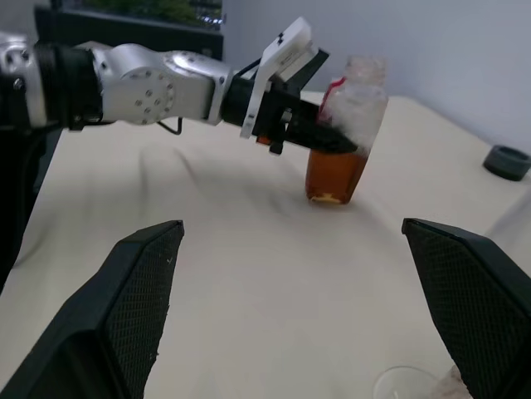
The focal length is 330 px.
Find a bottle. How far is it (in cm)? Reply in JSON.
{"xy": [354, 103], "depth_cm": 32.0}
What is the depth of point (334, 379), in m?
0.225
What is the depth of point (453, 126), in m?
0.749
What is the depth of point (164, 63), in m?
0.300
